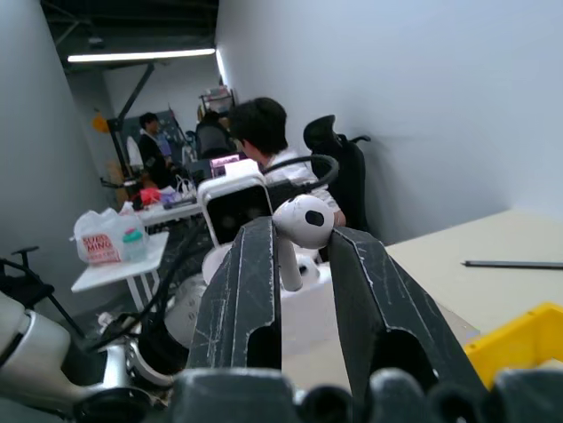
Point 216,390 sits 4.6 centimetres from the camera.
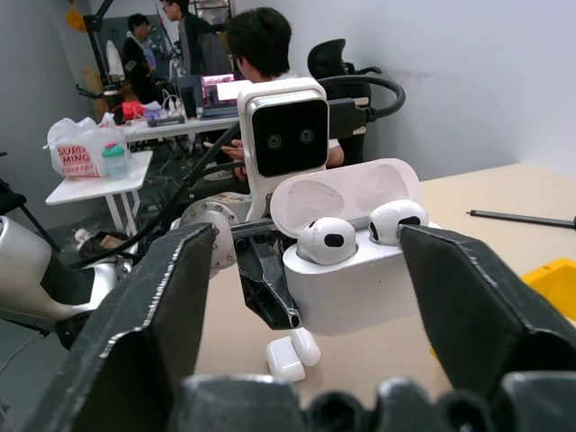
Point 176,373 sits 6.8 centimetres from the camera.
